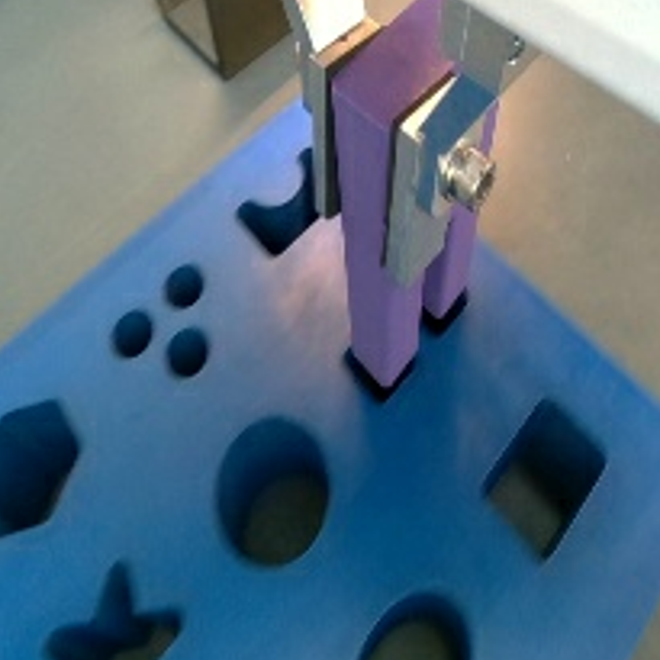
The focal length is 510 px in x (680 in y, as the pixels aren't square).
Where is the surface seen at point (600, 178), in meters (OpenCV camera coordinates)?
(0.166, -0.070, 0.301)

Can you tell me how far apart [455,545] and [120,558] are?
117 millimetres

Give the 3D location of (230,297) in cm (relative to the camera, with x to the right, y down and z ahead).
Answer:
(-4.3, -1.1, 22.2)

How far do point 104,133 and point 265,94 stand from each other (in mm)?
111

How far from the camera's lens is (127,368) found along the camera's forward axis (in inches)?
8.31

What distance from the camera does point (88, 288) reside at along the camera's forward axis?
0.229m

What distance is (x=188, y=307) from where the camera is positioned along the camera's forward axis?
0.240 metres

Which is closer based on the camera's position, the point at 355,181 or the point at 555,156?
the point at 355,181

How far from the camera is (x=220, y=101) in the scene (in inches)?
13.84

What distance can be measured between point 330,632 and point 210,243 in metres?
0.138

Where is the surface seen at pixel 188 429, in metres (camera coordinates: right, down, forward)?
(-0.055, 0.029, 0.198)

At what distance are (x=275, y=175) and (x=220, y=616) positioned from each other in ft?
0.501

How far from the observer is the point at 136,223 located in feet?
1.018

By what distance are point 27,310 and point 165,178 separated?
99 mm

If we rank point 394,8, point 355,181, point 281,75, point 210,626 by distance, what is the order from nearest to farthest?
point 355,181 → point 210,626 → point 281,75 → point 394,8

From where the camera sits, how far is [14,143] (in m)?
0.347

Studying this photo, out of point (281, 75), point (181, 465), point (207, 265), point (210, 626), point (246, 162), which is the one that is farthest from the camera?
point (281, 75)

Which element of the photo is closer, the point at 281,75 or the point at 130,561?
the point at 130,561

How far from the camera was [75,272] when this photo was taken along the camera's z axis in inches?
11.72

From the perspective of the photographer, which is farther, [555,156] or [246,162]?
[555,156]

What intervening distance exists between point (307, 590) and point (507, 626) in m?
0.066

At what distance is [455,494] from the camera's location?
180 mm

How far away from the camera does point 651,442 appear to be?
7.20 inches
